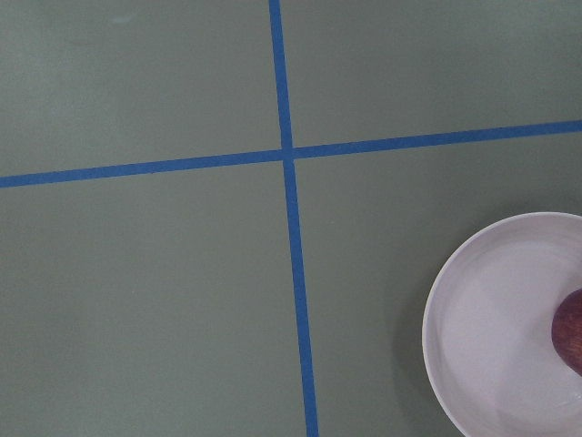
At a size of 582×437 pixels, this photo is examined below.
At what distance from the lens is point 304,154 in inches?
14.84

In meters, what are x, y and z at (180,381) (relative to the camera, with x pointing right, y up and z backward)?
(-0.096, -0.141, -0.367)

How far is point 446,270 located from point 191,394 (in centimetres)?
23.9

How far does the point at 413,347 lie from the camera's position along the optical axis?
36.0cm

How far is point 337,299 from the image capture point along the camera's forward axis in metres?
0.366

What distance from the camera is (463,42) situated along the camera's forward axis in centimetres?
37.7

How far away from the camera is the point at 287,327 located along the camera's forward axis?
0.366m

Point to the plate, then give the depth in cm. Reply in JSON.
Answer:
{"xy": [491, 328], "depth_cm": 35.3}

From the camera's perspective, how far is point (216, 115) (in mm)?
382

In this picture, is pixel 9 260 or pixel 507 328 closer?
pixel 507 328

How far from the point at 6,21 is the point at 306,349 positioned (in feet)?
1.367

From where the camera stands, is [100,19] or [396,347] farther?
[100,19]

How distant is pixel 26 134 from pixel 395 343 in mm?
382

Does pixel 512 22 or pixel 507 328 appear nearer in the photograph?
pixel 507 328

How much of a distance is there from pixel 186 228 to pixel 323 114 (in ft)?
0.523

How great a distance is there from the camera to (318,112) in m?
0.379

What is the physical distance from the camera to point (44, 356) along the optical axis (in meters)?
0.375

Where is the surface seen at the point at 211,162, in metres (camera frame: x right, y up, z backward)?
(-0.072, 0.052, -0.380)
